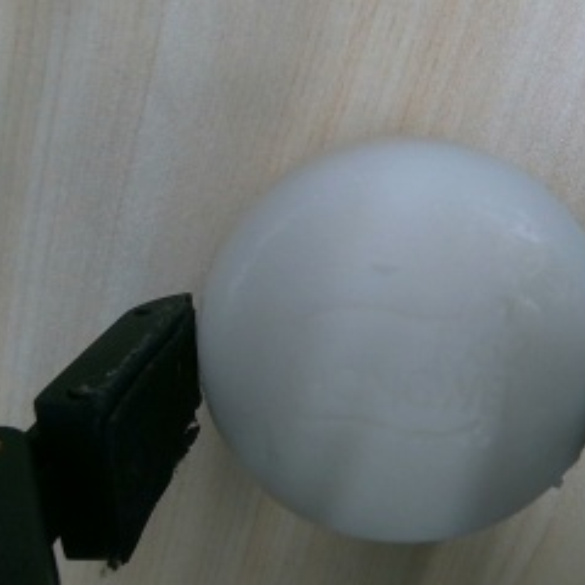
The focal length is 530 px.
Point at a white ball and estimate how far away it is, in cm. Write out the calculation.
Position in the image: (405, 310)
Opposite edges: (407, 140), (407, 539)
Span in pixels = 539 - 140 = 399 px
True span ≈ 5.4 cm
Distance = focal length · true span / span in pixels = 530 · 5.4 / 399 = 7.2 cm
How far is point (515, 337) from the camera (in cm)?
6.8
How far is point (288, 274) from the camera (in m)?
0.068
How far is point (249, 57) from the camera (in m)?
0.103
